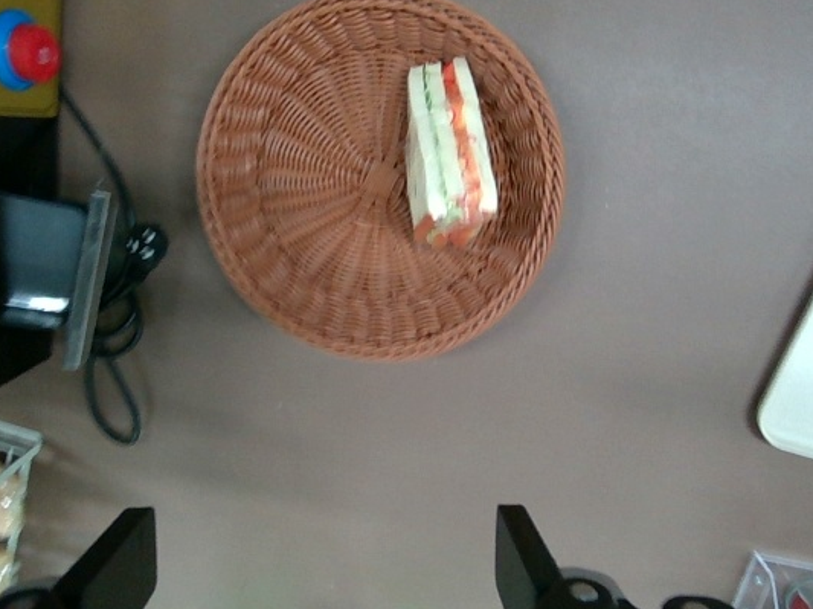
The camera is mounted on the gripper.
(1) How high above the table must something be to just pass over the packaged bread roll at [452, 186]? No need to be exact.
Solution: around 123 mm
